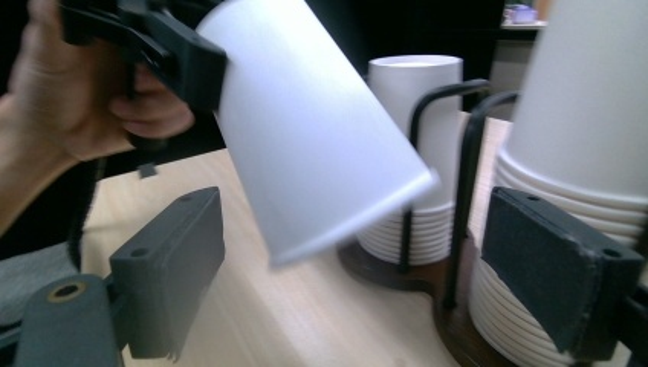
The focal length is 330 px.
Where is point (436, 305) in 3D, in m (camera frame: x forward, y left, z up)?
(0.201, -0.069, -0.074)

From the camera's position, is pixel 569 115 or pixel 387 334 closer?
pixel 569 115

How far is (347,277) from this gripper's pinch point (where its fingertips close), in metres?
0.140

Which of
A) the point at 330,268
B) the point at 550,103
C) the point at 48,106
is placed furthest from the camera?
the point at 330,268

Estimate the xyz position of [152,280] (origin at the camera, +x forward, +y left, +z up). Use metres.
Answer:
(0.064, 0.033, -0.019)

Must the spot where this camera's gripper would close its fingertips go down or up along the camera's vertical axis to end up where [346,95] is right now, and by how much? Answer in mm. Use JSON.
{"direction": "up", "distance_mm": 36}

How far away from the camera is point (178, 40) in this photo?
0.112 meters

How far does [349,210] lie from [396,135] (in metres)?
0.028

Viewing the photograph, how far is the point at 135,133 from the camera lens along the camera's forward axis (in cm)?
20.4

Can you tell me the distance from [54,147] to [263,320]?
0.169m

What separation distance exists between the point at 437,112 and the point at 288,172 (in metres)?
0.121

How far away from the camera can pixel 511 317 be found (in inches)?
6.11

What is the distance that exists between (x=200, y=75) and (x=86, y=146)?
5.70 inches

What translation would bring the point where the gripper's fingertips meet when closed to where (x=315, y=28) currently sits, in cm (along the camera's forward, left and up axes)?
(0.2, 1.1, 6.2)

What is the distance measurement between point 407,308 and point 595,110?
0.150 meters

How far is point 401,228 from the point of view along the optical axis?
0.705ft

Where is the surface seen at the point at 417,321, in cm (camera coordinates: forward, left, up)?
(20.1, -5.8, -8.4)

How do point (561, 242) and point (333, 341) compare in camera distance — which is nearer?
point (561, 242)

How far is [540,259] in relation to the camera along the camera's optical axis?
72mm

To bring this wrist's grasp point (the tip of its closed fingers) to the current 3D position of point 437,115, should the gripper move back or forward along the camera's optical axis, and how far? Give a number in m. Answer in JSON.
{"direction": "forward", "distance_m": 0.080}

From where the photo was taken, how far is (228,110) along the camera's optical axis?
116 millimetres

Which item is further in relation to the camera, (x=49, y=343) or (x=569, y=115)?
(x=569, y=115)

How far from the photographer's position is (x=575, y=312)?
0.204ft

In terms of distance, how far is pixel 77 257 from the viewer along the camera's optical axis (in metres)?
0.285

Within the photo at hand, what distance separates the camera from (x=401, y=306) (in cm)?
21.2

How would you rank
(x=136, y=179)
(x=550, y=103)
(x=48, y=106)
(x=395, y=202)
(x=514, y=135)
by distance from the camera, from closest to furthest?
(x=395, y=202) < (x=550, y=103) < (x=514, y=135) < (x=48, y=106) < (x=136, y=179)

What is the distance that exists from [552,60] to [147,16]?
150 millimetres
